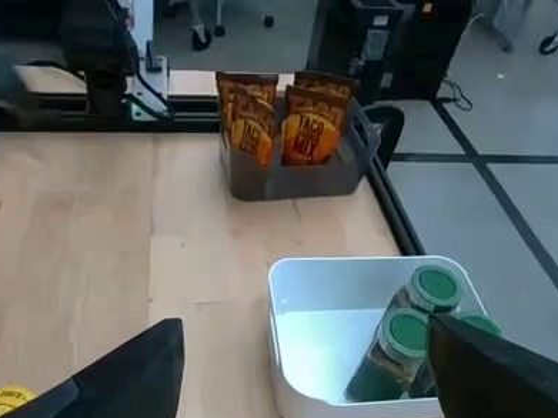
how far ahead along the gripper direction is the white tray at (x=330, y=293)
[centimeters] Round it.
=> 33 cm
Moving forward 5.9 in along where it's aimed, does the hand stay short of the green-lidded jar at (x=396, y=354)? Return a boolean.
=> true
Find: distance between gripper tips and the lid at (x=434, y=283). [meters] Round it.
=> 0.32 m
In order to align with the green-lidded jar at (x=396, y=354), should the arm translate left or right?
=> right
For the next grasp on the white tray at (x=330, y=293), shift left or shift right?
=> right
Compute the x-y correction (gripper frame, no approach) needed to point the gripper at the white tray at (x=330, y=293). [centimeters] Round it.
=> 6 cm to the right / 14 cm down
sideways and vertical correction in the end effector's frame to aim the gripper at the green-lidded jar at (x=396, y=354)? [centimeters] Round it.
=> 10 cm to the right / 14 cm down
